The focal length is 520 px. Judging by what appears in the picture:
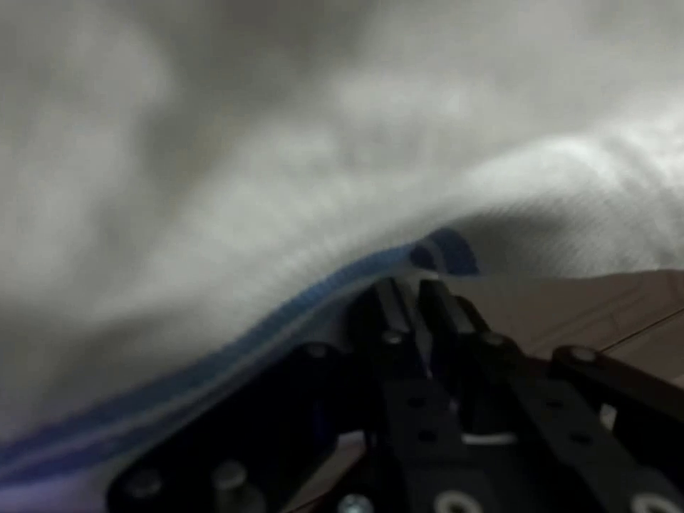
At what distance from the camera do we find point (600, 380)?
0.116m

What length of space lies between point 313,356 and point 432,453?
0.040 m

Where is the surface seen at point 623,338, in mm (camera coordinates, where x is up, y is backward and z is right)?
(-54, -357, 186)

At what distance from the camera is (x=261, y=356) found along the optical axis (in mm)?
141

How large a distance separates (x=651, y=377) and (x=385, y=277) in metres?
0.071

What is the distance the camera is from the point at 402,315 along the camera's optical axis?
0.468 feet

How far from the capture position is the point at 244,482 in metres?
0.084

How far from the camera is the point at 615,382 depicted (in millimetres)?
115

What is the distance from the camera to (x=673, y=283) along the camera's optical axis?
0.360 m

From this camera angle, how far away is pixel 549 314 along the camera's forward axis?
1.151ft

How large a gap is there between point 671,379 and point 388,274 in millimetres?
233

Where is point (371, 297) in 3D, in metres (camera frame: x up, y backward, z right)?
(-0.012, -0.158, 0.009)

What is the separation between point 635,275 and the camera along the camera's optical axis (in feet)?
1.176

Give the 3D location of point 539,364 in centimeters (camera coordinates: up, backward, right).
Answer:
(-2.7, -13.2, 4.9)

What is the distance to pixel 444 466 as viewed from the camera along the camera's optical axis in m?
0.080
